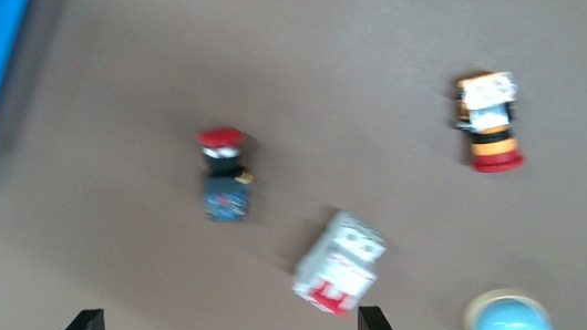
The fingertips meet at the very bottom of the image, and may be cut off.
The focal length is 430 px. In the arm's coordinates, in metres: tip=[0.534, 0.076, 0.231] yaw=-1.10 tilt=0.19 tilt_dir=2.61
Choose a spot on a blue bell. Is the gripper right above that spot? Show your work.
Blue bell: at (507, 326)
Spot straight below the gripper: (286, 169)
Offset right in the picture ~ 0.192 m
Offset up in the picture ~ -0.126 m
Picture right, in the arm's axes = (cos(yaw), sin(yaw)) = (cos(-1.10), sin(-1.10)) = (0.454, -0.891)
Picture up, in the arm's axes = (-sin(yaw), cos(yaw)) = (0.891, 0.454)
Move = offset right * picture right + offset up * picture up = 0.192 * (0.454, -0.891) + (-0.126) * (0.891, 0.454) = (-0.025, -0.228) m
Goal = tip + move = (0.534, 0.076) + (-0.025, -0.228) = (0.509, -0.152) m
Length of the move = sqrt((-0.025)**2 + (-0.228)**2) = 0.229 m
Lined up (within 0.02 m)? 0.229 >= 0.02, so no
